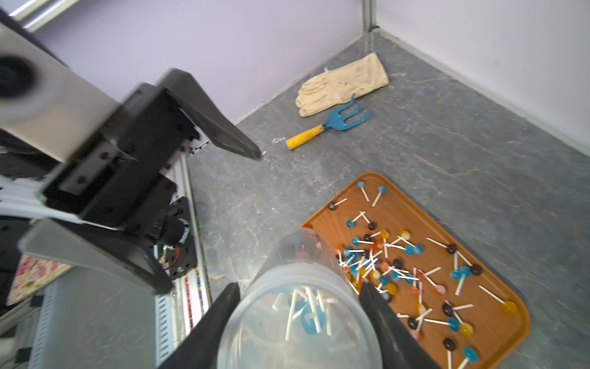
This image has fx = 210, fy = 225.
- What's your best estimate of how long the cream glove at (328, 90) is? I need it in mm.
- Approx. 245 mm
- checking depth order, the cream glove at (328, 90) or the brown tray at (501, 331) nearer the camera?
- The brown tray
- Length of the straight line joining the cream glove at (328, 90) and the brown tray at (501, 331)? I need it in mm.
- Approx. 552 mm
